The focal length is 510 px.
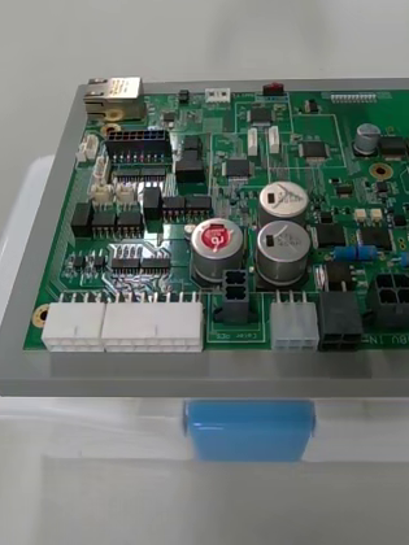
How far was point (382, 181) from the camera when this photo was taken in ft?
0.678

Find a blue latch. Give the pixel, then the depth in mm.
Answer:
[246, 431], 203 mm

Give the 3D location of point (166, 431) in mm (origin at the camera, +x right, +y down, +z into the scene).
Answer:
(-15, 65, 213)

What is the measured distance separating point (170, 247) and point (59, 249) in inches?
1.68

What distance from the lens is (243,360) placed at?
0.539 ft

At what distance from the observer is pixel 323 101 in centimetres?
24.0

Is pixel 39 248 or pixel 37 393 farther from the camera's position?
pixel 39 248

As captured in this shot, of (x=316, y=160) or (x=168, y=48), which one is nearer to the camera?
(x=316, y=160)

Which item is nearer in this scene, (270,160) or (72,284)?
(72,284)

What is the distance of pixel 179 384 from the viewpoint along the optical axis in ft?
0.540

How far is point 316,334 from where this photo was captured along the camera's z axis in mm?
157

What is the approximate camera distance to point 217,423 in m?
0.203

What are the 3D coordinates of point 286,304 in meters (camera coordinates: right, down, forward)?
(0.026, 0.010, 0.165)

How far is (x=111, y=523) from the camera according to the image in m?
0.284

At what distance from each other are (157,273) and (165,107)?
0.328 ft

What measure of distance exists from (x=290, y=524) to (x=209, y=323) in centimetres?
16.2

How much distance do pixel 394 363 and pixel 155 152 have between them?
0.130 m

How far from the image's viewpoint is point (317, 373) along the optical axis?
6.31 inches
